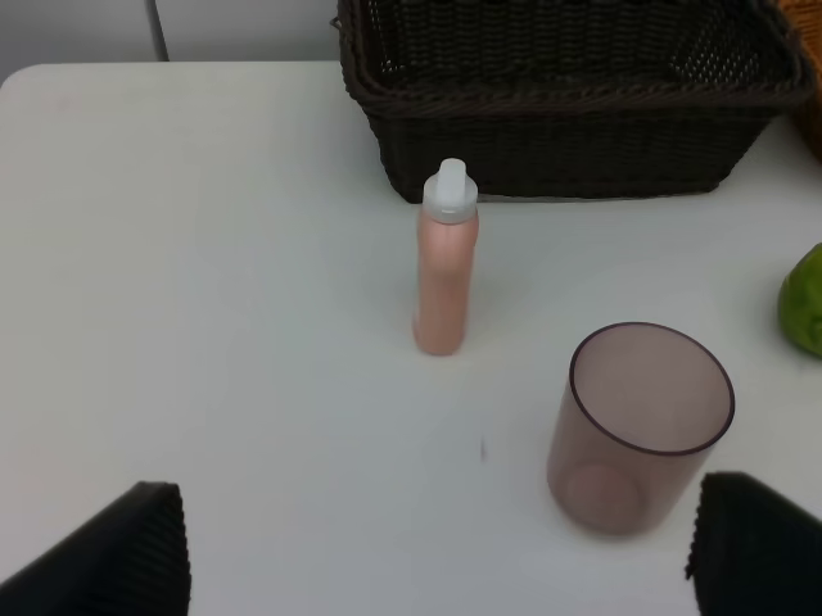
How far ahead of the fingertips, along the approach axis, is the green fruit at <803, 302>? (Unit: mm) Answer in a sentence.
Measured along the approach axis, the fingertips are short of the green fruit at <803, 302> by 321 millimeters.
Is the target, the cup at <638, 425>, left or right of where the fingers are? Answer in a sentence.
In this image, the cup at <638, 425> sits on the gripper's right.
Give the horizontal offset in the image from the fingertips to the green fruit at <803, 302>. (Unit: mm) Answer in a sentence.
The side-to-side move that centers the gripper on the green fruit at <803, 302> is 223 millimeters right.
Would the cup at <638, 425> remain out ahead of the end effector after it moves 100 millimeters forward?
yes
